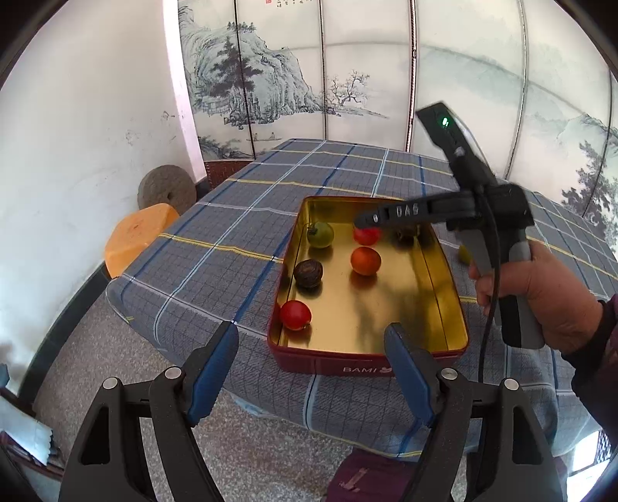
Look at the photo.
Q1. What gripper opening do I need for the green fruit, in centimeters?
A1. About 3.7 centimetres.

Q2. How far is the green fruit from me, looking through this camera, in centimeters?
A2. About 30.6 centimetres.

Q3. Please tell me the depth of the millstone as seen from the camera. (Unit: centimeters)
A3. About 135.4 centimetres.

Q4. Can you see whether the red tin or the orange stool is farther from the camera?
A4. The orange stool.

